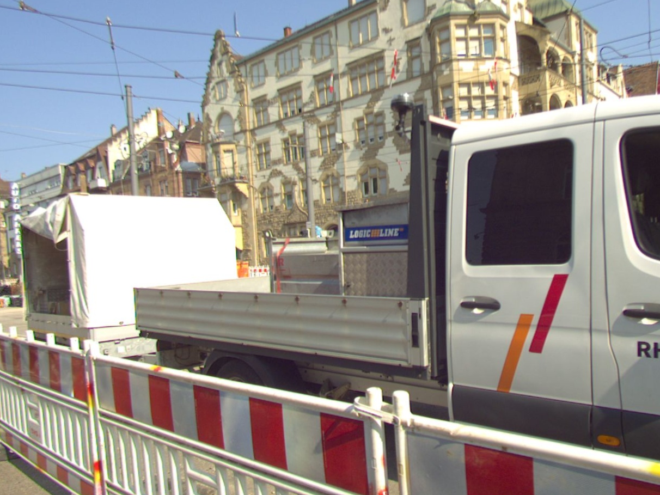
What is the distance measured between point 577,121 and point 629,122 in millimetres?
257

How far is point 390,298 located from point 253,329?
4.15 feet

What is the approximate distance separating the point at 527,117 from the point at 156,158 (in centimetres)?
6001

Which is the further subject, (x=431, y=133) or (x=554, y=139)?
(x=431, y=133)

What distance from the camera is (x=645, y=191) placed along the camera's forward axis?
8.06 ft

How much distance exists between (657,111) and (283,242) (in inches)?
130

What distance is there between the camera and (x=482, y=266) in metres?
3.00

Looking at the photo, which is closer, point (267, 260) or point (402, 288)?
point (402, 288)

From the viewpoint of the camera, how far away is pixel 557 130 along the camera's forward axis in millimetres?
2769

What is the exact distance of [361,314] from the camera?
11.4ft

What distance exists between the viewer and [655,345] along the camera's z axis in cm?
232

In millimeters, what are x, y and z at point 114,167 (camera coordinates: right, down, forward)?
(-25602, -9156, 67120)

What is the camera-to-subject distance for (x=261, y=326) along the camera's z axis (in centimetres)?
413

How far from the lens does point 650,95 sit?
251 centimetres

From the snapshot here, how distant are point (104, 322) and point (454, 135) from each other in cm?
522

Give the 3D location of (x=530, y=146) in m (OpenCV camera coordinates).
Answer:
(1.02, -0.50, 2.74)

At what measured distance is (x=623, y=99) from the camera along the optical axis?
2.59 m

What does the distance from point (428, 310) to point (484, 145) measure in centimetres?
98

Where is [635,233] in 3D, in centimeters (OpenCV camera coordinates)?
(143, -6, 247)

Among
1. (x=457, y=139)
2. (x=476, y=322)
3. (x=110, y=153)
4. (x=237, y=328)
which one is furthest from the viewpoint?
(x=110, y=153)

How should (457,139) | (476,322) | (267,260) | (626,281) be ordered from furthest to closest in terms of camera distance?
(267,260), (457,139), (476,322), (626,281)

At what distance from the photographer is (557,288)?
2.70 m
